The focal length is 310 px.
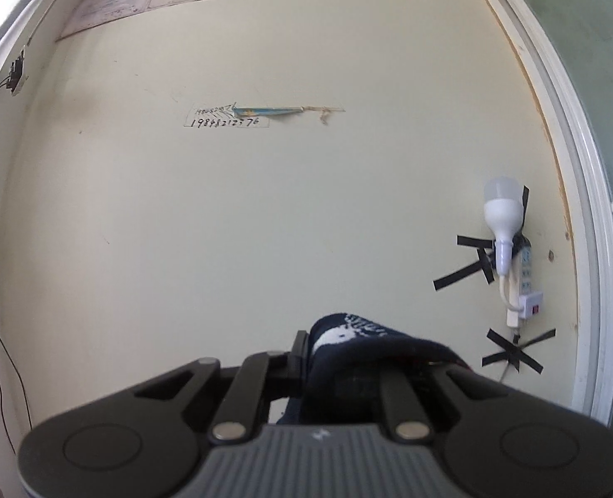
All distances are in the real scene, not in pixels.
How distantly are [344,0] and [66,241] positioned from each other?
2.496 feet

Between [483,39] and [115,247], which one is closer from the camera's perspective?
[115,247]

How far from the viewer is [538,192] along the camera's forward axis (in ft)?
1.761

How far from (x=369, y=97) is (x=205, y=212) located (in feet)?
1.153

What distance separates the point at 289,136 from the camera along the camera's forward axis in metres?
0.491

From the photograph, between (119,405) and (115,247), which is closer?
(119,405)

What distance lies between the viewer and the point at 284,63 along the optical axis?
1.658 ft

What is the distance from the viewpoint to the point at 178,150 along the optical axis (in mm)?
472

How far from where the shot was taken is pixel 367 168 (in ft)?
1.631

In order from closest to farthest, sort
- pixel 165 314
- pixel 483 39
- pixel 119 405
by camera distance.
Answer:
pixel 119 405, pixel 165 314, pixel 483 39

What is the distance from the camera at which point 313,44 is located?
0.517 m

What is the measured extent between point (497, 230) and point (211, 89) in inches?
21.84

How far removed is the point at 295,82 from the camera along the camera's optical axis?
50.2 cm

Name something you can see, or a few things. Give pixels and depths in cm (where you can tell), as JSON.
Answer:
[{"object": "garment", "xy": [355, 346]}, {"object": "bulb", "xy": [502, 212], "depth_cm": 44.3}]

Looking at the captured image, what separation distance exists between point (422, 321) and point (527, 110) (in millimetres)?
579

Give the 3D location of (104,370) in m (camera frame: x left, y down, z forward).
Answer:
(0.354, 0.203, 0.425)

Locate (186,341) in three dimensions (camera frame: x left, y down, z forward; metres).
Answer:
(0.188, 0.141, 0.444)

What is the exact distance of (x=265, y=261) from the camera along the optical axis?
46.9 centimetres
